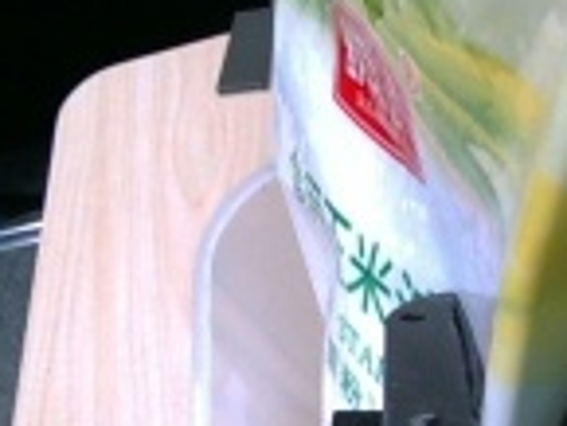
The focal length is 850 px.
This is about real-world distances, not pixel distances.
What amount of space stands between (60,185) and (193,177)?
56mm

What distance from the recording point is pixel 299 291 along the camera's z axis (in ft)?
0.652

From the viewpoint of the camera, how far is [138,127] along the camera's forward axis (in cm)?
35.2

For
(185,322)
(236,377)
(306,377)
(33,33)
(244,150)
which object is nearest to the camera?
(236,377)

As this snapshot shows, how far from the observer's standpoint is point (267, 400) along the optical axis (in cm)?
18.1

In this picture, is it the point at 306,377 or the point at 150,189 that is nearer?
the point at 306,377

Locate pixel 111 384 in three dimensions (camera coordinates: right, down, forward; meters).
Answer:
(-0.056, 0.057, 0.283)

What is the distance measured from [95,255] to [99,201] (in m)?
0.025

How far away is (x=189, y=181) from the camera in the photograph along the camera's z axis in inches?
12.81

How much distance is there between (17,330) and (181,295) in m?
0.942

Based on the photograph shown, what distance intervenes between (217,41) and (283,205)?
0.642 ft

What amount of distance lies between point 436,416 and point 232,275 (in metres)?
0.105

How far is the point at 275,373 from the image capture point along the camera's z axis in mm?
188

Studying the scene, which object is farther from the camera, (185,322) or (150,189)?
(150,189)

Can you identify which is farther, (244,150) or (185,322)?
(244,150)

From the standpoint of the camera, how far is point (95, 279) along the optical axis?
0.312 meters

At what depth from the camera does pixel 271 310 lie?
0.628ft

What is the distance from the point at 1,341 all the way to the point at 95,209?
0.908 metres

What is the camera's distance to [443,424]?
7.6 cm

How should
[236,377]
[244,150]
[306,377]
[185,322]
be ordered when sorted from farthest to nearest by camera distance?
[244,150]
[185,322]
[306,377]
[236,377]

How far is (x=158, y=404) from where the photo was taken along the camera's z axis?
0.273 m

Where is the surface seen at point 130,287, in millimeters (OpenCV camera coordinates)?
(-52, 27, 305)

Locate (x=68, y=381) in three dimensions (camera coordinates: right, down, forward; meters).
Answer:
(-0.071, 0.056, 0.289)
